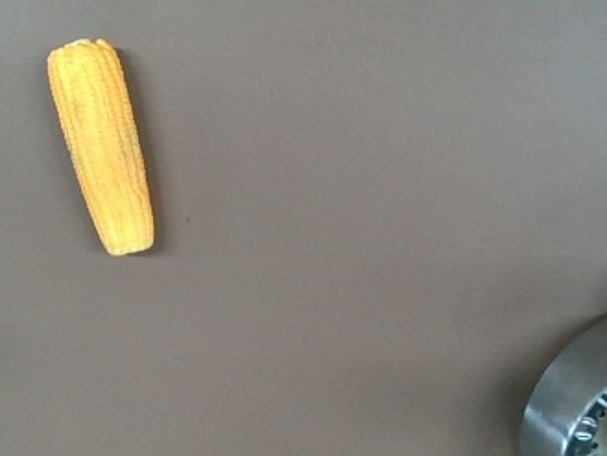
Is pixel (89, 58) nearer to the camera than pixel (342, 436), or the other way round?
Pixel (89, 58).

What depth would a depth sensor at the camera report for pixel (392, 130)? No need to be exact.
0.55 meters.

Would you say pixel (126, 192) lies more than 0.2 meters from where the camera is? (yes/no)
Yes.

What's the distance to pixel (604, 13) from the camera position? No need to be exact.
0.54 meters.

